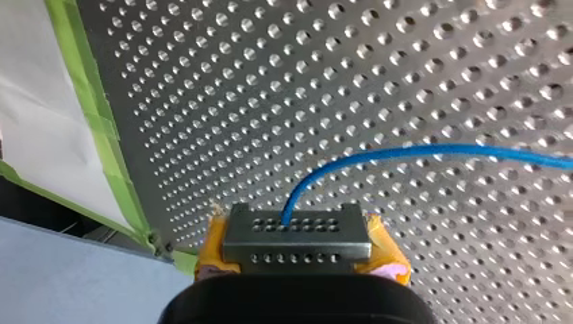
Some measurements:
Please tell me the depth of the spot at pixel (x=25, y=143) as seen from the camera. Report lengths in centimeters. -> 58.0 cm.
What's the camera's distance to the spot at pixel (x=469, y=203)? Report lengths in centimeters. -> 27.9 cm.
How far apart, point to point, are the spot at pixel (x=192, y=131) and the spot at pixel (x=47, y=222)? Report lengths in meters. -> 0.850 m.
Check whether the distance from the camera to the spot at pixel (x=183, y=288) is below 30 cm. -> No.
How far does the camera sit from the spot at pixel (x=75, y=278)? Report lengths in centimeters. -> 66.6 cm.
